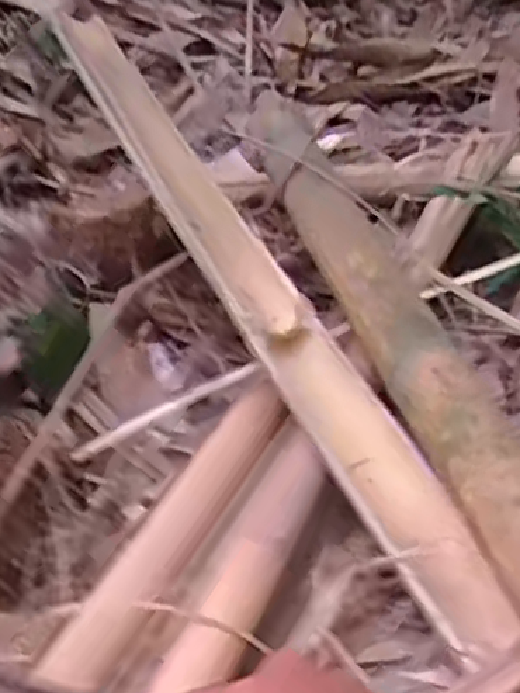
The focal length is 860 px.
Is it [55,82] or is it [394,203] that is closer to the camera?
[394,203]

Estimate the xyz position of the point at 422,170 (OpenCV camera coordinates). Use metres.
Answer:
(0.179, -0.194, 0.933)

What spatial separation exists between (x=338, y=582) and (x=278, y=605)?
2.97 inches

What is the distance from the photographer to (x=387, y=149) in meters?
1.11

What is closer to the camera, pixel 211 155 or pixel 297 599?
pixel 297 599

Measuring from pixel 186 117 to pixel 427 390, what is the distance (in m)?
0.61

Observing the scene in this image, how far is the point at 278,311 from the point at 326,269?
2.75 inches

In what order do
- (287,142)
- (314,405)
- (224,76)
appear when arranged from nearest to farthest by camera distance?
1. (314,405)
2. (287,142)
3. (224,76)

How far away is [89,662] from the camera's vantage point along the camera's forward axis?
1.961 feet

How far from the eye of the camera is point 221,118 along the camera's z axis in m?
1.11

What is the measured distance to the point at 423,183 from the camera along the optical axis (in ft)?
3.07

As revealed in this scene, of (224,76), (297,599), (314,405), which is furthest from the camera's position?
(224,76)

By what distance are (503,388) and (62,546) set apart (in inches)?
16.10

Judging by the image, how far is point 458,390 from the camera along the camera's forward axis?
0.63 m

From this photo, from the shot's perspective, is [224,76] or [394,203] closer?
[394,203]

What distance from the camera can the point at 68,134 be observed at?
3.612 ft

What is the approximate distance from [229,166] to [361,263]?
350 mm

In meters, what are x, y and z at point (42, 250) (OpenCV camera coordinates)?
(-0.203, -0.090, 0.814)

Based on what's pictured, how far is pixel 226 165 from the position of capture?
1039 millimetres

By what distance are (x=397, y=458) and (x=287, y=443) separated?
0.275 feet

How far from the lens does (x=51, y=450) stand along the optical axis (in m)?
0.77

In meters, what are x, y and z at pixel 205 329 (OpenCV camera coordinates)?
(-0.053, -0.017, 0.862)

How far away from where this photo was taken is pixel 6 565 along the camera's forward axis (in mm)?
697
